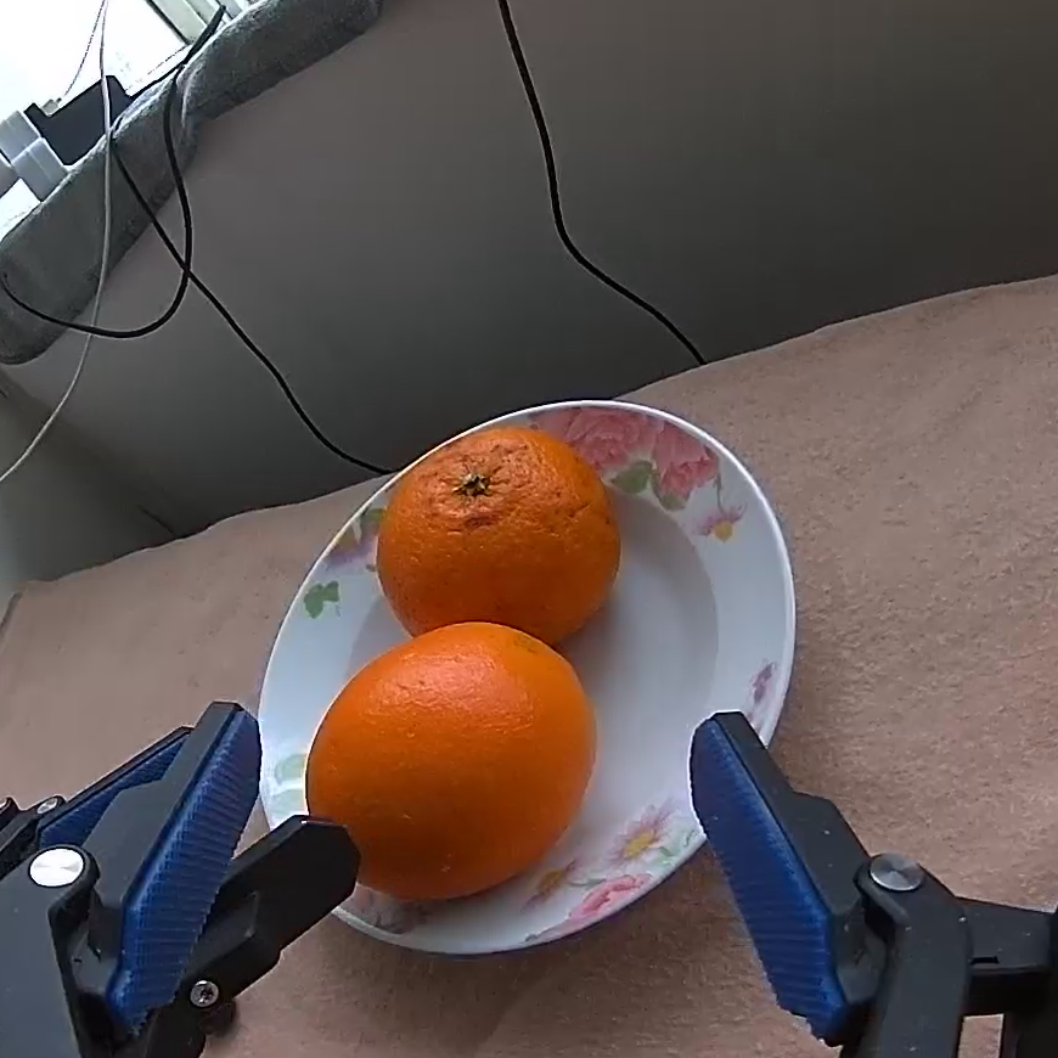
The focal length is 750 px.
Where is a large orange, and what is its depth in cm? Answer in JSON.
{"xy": [454, 748], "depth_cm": 15.6}
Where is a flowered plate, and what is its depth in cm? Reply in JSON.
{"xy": [691, 639], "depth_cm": 20.0}
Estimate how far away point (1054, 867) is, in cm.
11.9
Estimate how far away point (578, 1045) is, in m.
0.158
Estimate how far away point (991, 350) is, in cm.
20.2
